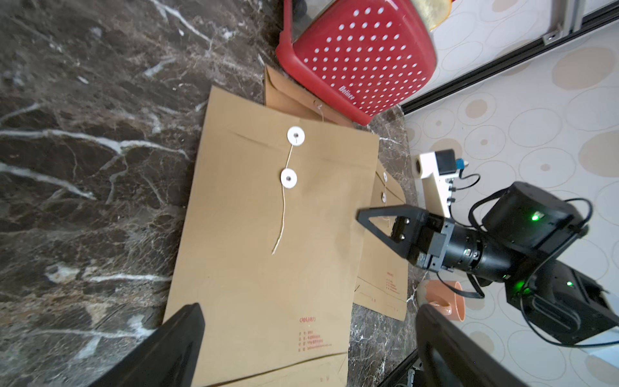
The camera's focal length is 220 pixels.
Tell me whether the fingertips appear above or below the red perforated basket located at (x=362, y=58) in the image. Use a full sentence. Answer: In the image, the fingertips are below the red perforated basket located at (x=362, y=58).
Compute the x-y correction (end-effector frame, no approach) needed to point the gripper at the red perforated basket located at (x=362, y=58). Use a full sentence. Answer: Centering the claw on the red perforated basket located at (x=362, y=58) means moving it 8.8cm right and 11.2cm up.
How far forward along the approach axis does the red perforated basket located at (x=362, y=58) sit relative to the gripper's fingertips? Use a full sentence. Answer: For the fingertips to be even with the red perforated basket located at (x=362, y=58), the arm must advance 33.6cm.
